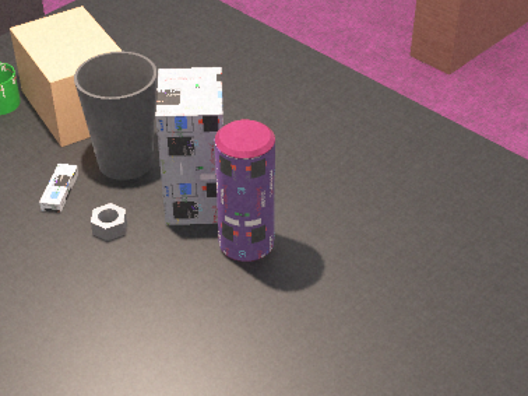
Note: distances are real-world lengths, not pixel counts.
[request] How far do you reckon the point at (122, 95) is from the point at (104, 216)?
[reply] approx. 138 mm
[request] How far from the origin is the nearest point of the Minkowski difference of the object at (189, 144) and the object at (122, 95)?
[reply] approx. 11 mm
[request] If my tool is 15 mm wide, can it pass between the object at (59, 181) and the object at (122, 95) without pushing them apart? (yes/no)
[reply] yes
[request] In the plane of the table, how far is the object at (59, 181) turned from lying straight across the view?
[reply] approx. 81°
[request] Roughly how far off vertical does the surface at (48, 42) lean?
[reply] approx. 90°
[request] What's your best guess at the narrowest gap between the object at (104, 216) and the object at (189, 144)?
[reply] approx. 39 mm
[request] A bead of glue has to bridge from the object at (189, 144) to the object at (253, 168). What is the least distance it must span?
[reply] approx. 10 mm
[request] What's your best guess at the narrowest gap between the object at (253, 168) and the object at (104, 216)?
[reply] approx. 94 mm
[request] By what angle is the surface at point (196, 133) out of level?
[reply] approx. 90°
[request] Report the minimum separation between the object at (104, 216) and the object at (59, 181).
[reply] approx. 39 mm
